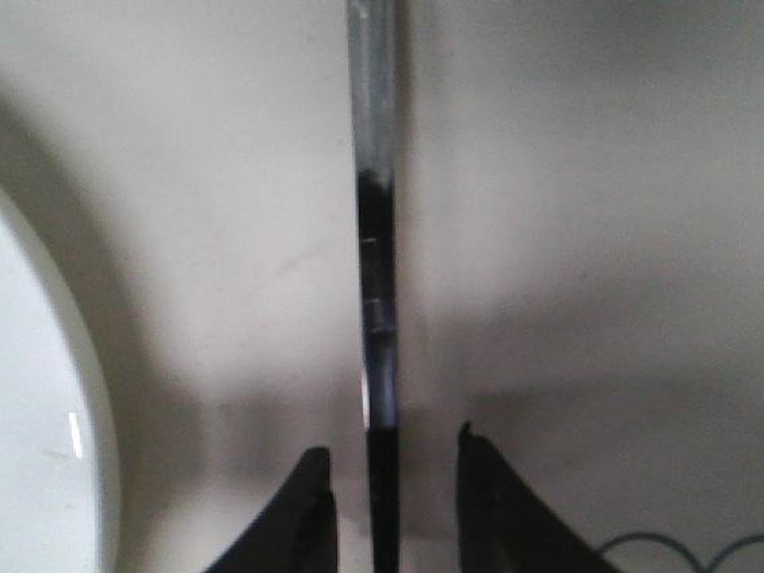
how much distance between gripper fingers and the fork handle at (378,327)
Approx. 0.031 m.
